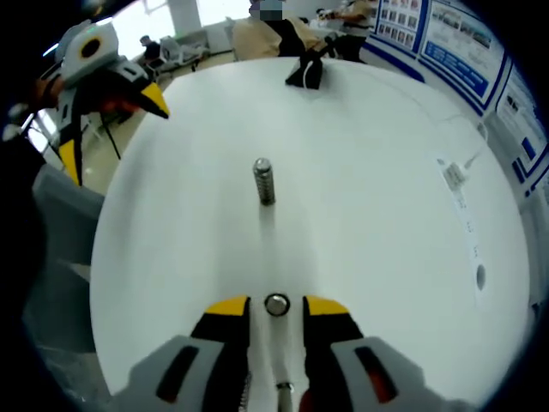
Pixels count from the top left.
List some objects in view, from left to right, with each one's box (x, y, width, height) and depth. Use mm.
- metal bolt: [253, 158, 22, 48]; 134 mm
- metal bolt: [264, 294, 26, 23]; 92 mm

